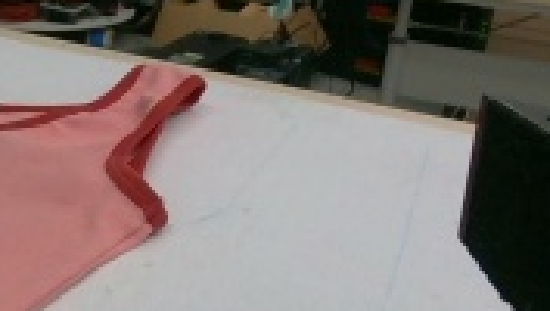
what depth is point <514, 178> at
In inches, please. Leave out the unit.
4.0
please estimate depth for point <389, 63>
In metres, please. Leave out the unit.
1.834
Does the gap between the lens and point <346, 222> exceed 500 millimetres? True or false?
False
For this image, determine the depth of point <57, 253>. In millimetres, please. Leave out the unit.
231
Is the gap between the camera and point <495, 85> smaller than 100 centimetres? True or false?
False
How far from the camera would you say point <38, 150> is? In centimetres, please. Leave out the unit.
29.7
